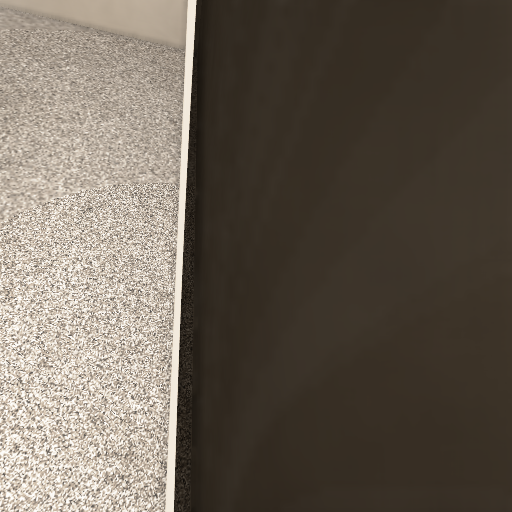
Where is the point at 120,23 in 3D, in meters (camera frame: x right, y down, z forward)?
(-1.048, -1.799, 2.178)

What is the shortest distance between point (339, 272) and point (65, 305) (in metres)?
1.525

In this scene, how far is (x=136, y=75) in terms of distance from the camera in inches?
82.90

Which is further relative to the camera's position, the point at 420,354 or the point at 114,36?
the point at 114,36

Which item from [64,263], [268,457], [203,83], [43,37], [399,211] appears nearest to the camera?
[399,211]

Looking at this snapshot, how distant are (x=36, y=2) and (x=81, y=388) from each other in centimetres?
265.9

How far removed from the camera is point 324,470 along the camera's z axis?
0.612 feet

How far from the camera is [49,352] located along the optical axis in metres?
1.247

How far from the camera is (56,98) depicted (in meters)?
1.827

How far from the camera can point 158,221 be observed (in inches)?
65.10

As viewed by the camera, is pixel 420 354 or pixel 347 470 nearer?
pixel 420 354

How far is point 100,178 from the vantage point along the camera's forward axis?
1.670 meters

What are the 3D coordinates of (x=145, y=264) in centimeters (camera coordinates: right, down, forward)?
(-59.9, 4.6, 152.6)

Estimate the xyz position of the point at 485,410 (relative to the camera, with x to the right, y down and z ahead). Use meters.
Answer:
(0.076, 0.051, 0.093)

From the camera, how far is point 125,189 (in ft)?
5.524

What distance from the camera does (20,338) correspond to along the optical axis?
4.071ft

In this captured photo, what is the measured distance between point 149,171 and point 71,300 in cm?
88.8

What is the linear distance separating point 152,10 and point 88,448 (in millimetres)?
2808

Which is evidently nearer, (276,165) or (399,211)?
(399,211)

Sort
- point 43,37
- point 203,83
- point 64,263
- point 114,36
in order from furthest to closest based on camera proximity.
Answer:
point 114,36, point 43,37, point 203,83, point 64,263

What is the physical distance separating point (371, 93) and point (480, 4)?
0.058 metres

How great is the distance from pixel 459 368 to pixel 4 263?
1784 millimetres

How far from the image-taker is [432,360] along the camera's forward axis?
0.113 meters
